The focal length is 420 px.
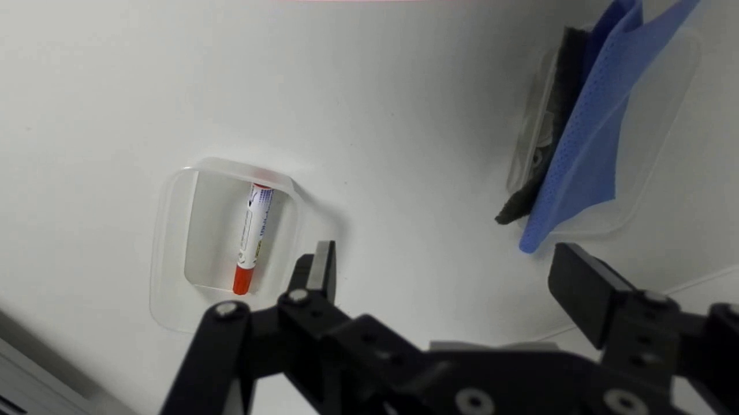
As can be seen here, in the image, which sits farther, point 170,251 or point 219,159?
point 170,251

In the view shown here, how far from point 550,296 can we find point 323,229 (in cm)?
27.8

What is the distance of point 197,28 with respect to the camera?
307mm

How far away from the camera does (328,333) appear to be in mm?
97

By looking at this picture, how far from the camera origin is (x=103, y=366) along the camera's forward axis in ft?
1.510

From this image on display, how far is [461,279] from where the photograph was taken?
0.464 m

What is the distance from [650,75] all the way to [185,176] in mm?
409

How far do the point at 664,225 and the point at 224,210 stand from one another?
44.8cm

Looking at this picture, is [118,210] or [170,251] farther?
[170,251]

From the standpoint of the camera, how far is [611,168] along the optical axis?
1.167 feet

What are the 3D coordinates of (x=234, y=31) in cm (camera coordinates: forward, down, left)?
(31.1, -13.1, 10.0)

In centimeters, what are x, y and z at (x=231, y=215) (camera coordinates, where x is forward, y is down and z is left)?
(38.7, 0.5, 12.7)

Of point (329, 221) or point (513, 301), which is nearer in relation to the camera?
point (329, 221)

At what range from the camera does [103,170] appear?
1.152 ft

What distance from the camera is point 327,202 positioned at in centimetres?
39.4

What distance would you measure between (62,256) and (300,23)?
0.987ft

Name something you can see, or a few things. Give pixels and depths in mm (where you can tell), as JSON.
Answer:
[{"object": "clear plastic box", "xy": [170, 254]}, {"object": "folded blue cloth", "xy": [592, 143]}, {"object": "marker", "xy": [253, 236], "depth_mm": 394}]

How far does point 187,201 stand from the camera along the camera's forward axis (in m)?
0.374
